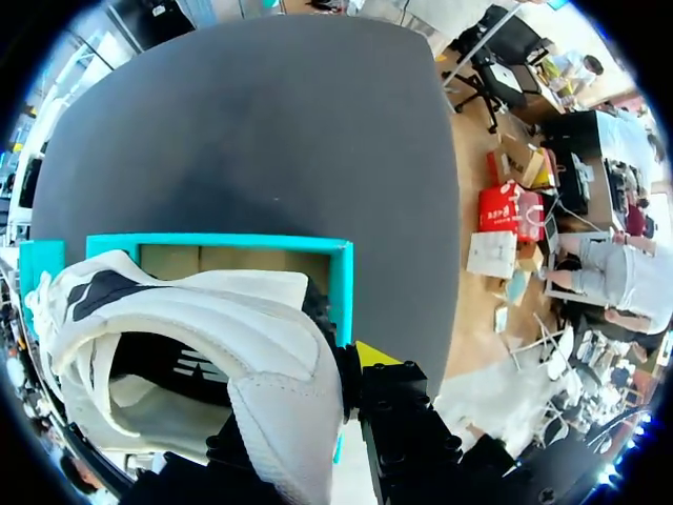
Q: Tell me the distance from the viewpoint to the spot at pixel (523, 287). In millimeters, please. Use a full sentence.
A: The estimated depth of the spot at pixel (523, 287) from the camera is 1078 mm.
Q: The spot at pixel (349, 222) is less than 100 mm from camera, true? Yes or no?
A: No
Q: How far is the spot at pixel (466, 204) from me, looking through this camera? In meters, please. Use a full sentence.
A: From where the picture was taken, the spot at pixel (466, 204) is about 1.183 m away.
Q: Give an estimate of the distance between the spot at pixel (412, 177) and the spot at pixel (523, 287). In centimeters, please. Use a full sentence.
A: The estimated distance from the spot at pixel (523, 287) to the spot at pixel (412, 177) is 137.6 cm.
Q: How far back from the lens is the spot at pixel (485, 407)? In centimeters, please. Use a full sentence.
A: The distance from the camera to the spot at pixel (485, 407) is 127.6 cm.
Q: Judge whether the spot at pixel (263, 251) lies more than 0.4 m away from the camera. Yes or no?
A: No
